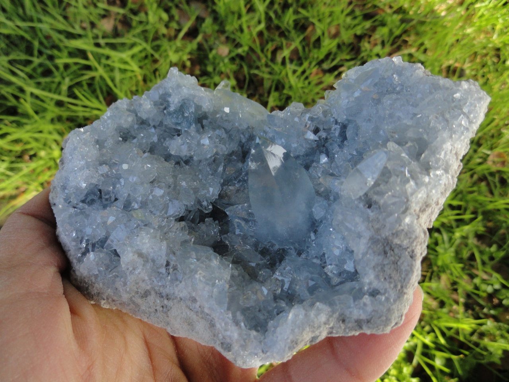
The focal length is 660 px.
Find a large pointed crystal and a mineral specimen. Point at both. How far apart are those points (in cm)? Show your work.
Large pointed crystal: at (279, 195), depth ≈ 20.0 cm
Mineral specimen: at (264, 207), depth ≈ 20.1 cm
Offset in the image plane ≈ 0.6 cm
Depth offset = 20.1 - 20.0 = 0.1 cm
Total distance = sqrt(offset in the image plane^2 + depth offset^2) = sqrt(0.6^2 + 0.1^2) = 0.6 cm
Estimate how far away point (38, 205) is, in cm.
23.1
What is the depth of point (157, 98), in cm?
22.5
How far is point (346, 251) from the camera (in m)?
0.19
